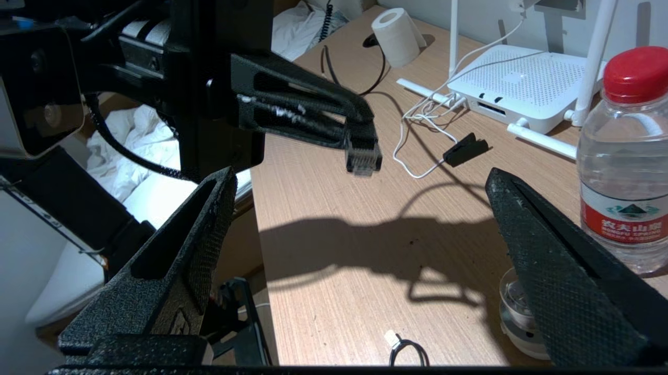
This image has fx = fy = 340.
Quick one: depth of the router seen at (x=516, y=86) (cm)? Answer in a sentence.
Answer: The range from the camera to the router seen at (x=516, y=86) is 50.6 centimetres.
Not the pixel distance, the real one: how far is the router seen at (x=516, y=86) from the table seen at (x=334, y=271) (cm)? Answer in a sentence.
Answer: The router seen at (x=516, y=86) and the table seen at (x=334, y=271) are 39.2 centimetres apart.
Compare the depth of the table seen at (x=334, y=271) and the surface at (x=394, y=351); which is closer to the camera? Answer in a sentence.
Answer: Of the table seen at (x=334, y=271) and the surface at (x=394, y=351), the camera is closer to the surface at (x=394, y=351).
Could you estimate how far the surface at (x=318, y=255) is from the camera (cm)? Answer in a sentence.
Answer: The camera is separated from the surface at (x=318, y=255) by 52.6 centimetres.
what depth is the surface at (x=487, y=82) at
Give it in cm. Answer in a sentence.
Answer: The surface at (x=487, y=82) has a depth from the camera of 54.6 centimetres.
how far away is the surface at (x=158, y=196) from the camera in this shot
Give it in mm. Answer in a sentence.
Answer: From the viewpoint of this photo, the surface at (x=158, y=196) is 1351 millimetres away.
